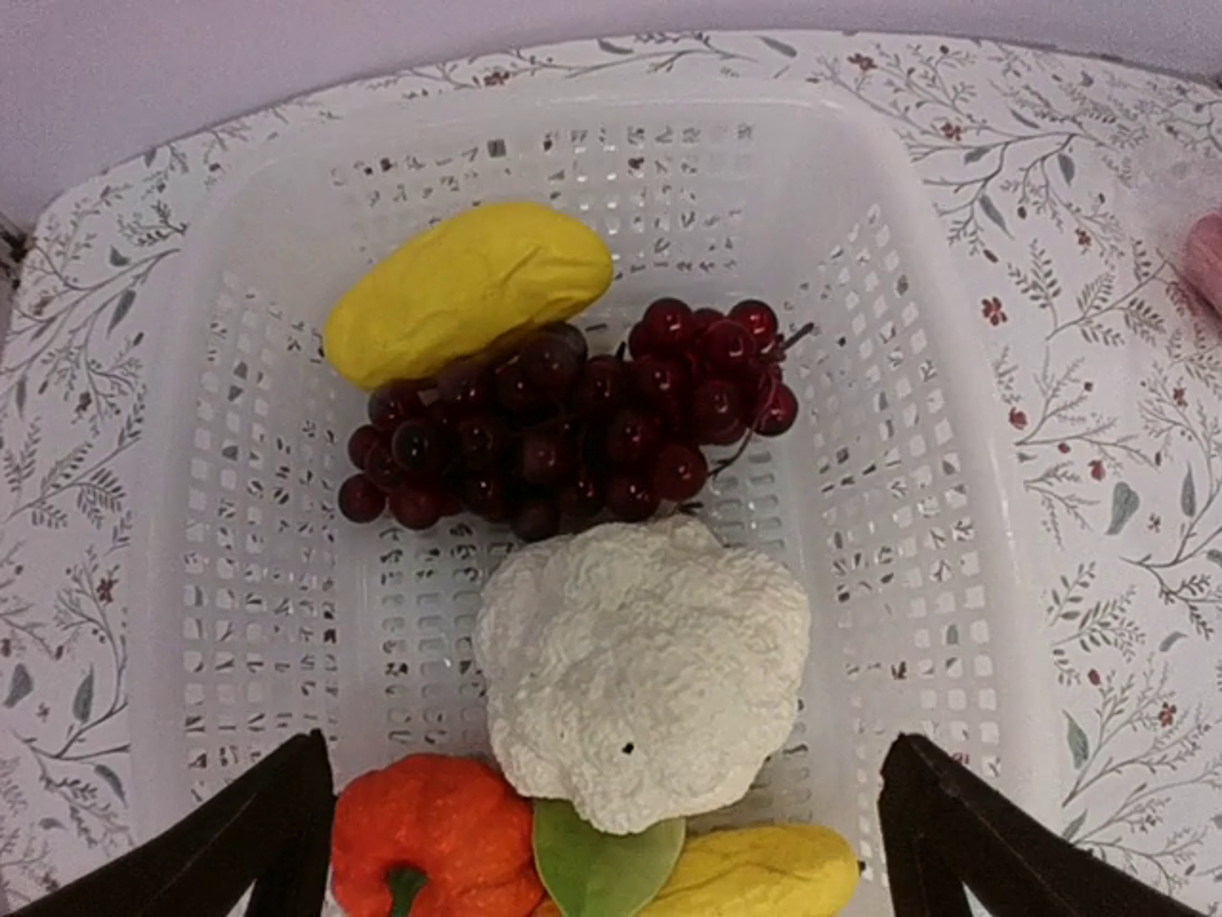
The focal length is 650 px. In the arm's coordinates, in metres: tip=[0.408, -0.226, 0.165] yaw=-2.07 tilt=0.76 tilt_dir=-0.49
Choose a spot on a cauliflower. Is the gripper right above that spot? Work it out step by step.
Cauliflower: pixel (642, 648)
Where the gripper would land: (611, 723)
Error right in the image ≈ 0.010 m
Error up in the image ≈ 0.022 m
Image right, in the arm's axes = (cos(yaw), sin(yaw)) = (cos(-2.07), sin(-2.07)) = (-0.479, -0.878)
Image up, in the arm's axes = (-sin(yaw), cos(yaw)) = (0.878, -0.479)
Move = error right · image right + error up · image up = 0.010 · (-0.479, -0.878) + 0.022 · (0.878, -0.479) = (0.015, -0.019) m
New position = tip + move = (0.408, -0.226) + (0.015, -0.019) = (0.423, -0.245) m
Length of the move = √(0.015² + (-0.019)²) = 0.024 m
Lined up (within 0.02 m)? 0.024 ≥ 0.02, so no
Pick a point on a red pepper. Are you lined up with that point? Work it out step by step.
Red pepper: pixel (430, 835)
Where the gripper would land: (611, 723)
Error right in the image ≈ -0.059 m
Error up in the image ≈ -0.041 m
Image right, in the arm's axes = (cos(yaw), sin(yaw)) = (cos(-2.07), sin(-2.07)) = (-0.479, -0.878)
Image up, in the arm's axes = (-sin(yaw), cos(yaw)) = (0.878, -0.479)
Move = error right · image right + error up · image up = -0.059 · (-0.479, -0.878) + (-0.041) · (0.878, -0.479) = (-0.008, 0.071) m
New position = tip + move = (0.408, -0.226) + (-0.008, 0.071) = (0.400, -0.155) m
Length of the move = √((-0.008)² + 0.071²) = 0.071 m
Lined up (within 0.02 m)? 0.071 ≥ 0.02, so no
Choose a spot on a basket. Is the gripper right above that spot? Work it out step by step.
Basket: pixel (281, 619)
Where the gripper would land: (611, 723)
Error right in the image ≈ -0.122 m
Error up in the image ≈ 0.028 m
Image right, in the arm's axes = (cos(yaw), sin(yaw)) = (cos(-2.07), sin(-2.07)) = (-0.479, -0.878)
Image up, in the arm's axes = (-sin(yaw), cos(yaw)) = (0.878, -0.479)
Move = error right · image right + error up · image up = -0.122 · (-0.479, -0.878) + 0.028 · (0.878, -0.479) = (0.083, 0.094) m
New position = tip + move = (0.408, -0.226) + (0.083, 0.094) = (0.491, -0.132) m
Length of the move = √(0.083² + 0.094²) = 0.125 m
Lined up (within 0.02 m)? 0.125 ≥ 0.02, so no
